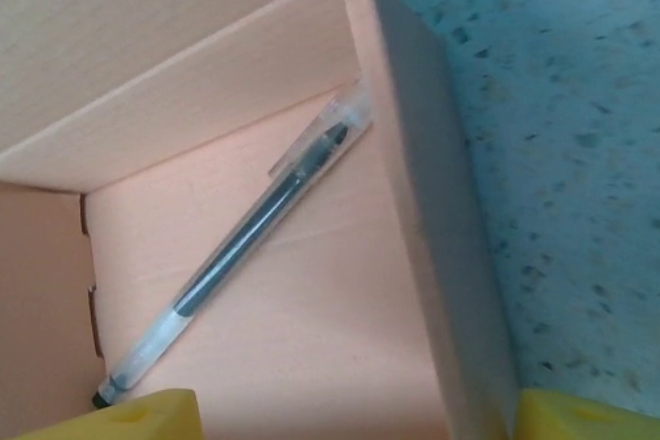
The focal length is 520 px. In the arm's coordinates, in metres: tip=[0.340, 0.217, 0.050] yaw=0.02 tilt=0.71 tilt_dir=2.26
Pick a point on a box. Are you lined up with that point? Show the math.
Box: at (348, 365)
Going straight down, the gripper lands at: (430, 373)
Offset right in the picture ≈ -0.023 m
Offset up in the picture ≈ 0.000 m
Picture right, in the arm's axes = (cos(yaw), sin(yaw)) = (cos(0.02), sin(0.02)) = (1.000, 0.020)
Picture up, in the arm's axes = (-sin(yaw), cos(yaw)) = (-0.020, 1.000)
Move = offset right * picture right + offset up * picture up = -0.023 * (1.000, 0.020) + 0.000 * (-0.020, 1.000) = (-0.023, 0.000) m
New position = tip + move = (0.340, 0.217) + (-0.023, 0.000) = (0.317, 0.217) m
Distance to move = sqrt((-0.023)^2 + 0.000^2) = 0.023 m
Lined up (within 0.02 m)? 0.023 >= 0.02, so no
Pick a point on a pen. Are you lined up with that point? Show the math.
Pen: at (341, 121)
Going straight down, the gripper lands at: (430, 373)
Offset right in the picture ≈ -0.023 m
Offset up in the picture ≈ 0.065 m
Picture right, in the arm's axes = (cos(yaw), sin(yaw)) = (cos(0.02), sin(0.02)) = (1.000, 0.020)
Picture up, in the arm's axes = (-sin(yaw), cos(yaw)) = (-0.020, 1.000)
Move = offset right * picture right + offset up * picture up = -0.023 * (1.000, 0.020) + 0.065 * (-0.020, 1.000) = (-0.024, 0.065) m
New position = tip + move = (0.340, 0.217) + (-0.024, 0.065) = (0.316, 0.282) m
Distance to move = sqrt((-0.024)^2 + 0.065^2) = 0.069 m
Lined up (within 0.02 m)? 0.069 >= 0.02, so no
